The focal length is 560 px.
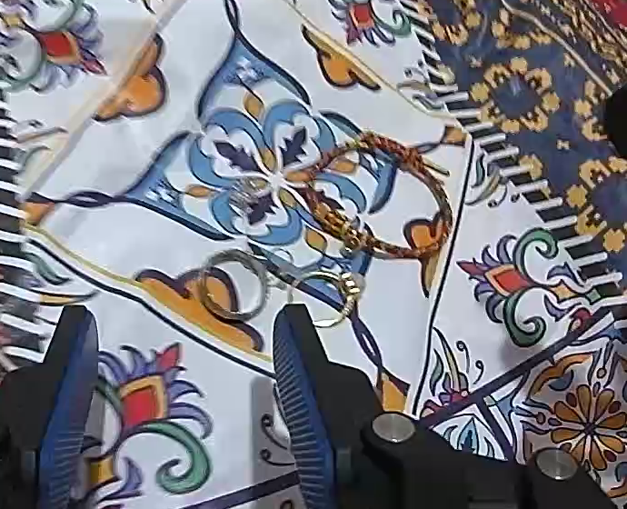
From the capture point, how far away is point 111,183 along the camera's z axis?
17.7cm

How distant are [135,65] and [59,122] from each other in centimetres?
3.7

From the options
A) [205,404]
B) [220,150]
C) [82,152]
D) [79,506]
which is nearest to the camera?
[79,506]

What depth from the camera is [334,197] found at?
0.684 feet

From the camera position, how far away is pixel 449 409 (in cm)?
17.4

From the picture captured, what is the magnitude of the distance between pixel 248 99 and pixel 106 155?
6.1cm

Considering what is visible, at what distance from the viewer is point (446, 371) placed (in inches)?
7.16

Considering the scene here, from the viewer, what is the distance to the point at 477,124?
0.243m

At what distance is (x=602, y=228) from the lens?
19.9 centimetres

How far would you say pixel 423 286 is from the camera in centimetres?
19.8

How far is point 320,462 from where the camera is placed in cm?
8.4

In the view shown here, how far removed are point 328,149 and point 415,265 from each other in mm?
59

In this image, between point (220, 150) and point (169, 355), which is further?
point (220, 150)

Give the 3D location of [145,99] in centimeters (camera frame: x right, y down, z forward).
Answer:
(-6.1, -5.7, 19.4)

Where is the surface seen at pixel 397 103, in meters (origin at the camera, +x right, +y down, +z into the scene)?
(0.040, -0.067, 0.245)

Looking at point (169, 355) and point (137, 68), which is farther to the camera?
point (137, 68)

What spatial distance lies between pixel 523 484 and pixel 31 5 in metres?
0.218

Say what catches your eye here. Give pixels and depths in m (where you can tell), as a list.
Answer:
- plain silver ring (227,294)
- thin gold ring (338,296)
- patchwork-printed bedspread (595,142): 0.218 m
- braided brown-and-gold cord bracelet (377,196)
